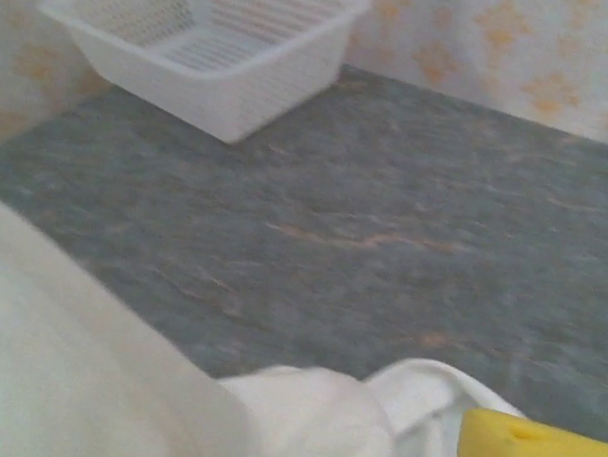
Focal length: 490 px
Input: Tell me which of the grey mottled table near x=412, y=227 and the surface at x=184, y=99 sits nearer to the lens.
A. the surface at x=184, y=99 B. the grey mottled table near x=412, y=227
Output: B
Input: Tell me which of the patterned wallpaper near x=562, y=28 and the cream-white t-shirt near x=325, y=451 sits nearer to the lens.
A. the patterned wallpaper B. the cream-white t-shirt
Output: B
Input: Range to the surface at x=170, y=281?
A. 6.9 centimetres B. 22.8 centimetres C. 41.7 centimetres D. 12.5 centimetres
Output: C
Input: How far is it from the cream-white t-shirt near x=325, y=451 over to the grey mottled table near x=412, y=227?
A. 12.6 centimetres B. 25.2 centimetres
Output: B
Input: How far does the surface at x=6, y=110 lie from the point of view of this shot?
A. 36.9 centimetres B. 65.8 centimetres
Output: B
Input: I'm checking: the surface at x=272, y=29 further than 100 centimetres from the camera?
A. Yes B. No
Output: B
